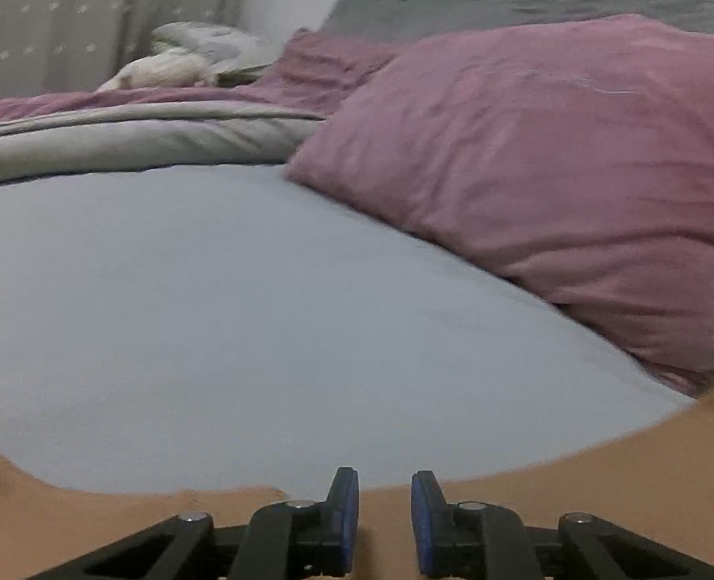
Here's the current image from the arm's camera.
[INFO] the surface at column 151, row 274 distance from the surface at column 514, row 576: 36.6 cm.
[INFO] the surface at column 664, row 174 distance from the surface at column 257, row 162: 63.1 cm.
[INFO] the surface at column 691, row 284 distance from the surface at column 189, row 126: 71.4 cm.
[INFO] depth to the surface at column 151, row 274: 37.4 cm.
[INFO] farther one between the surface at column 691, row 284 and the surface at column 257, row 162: The surface at column 257, row 162.
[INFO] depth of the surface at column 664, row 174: 35.3 cm.
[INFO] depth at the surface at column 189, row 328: 31.0 cm.
